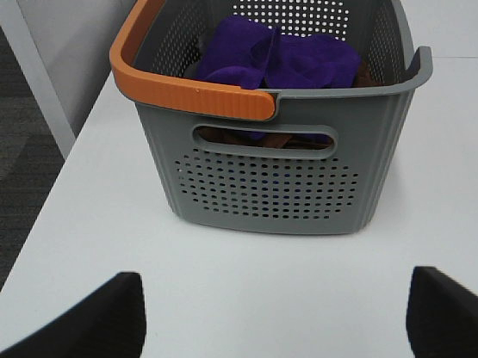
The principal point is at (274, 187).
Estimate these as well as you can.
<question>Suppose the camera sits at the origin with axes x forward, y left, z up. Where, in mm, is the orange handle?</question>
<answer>(328, 87, 75)</answer>
